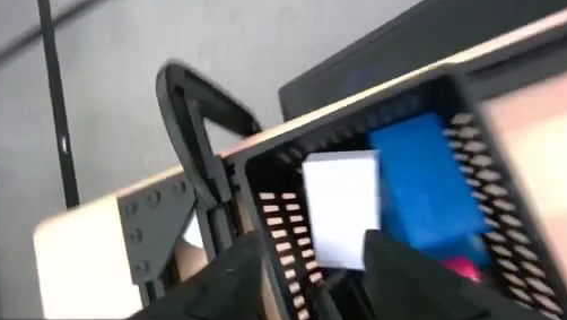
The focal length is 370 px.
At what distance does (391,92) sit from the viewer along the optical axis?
16.0cm

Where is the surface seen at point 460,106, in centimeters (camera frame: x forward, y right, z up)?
(15.6, 7.4, 2.2)

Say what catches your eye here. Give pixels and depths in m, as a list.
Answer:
- blue block (427, 186): 0.167 m

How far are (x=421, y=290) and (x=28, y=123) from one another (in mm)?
1819

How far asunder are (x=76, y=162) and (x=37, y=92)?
1.305 feet

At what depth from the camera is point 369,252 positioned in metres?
0.101

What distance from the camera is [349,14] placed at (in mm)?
1099

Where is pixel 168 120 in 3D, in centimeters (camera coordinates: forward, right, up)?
(20.3, -6.3, 2.2)

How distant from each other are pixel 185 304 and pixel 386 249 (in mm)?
51

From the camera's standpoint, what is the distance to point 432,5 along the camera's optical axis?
484mm

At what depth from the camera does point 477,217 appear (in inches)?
6.18

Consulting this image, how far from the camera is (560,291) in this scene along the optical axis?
130 millimetres

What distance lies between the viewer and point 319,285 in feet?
0.603

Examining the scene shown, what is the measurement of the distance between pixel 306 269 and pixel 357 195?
0.153ft

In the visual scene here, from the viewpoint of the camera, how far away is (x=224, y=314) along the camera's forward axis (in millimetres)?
61

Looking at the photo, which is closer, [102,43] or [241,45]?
[241,45]

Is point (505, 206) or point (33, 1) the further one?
point (33, 1)
